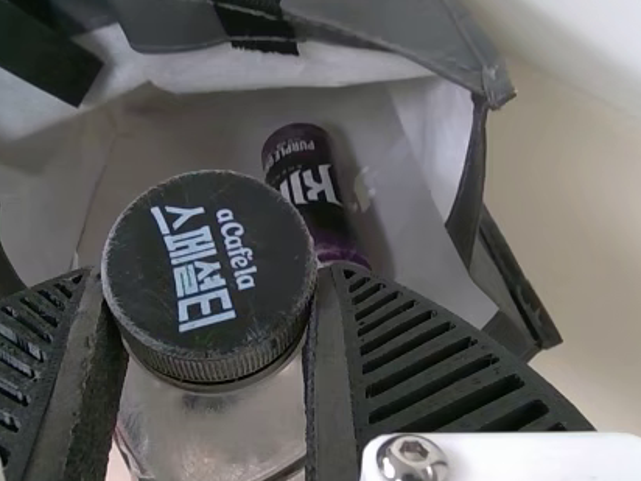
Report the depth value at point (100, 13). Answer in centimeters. 23.4
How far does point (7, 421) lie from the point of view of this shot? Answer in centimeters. 7.6
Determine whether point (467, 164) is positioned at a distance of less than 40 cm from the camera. yes
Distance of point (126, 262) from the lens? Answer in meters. 0.104
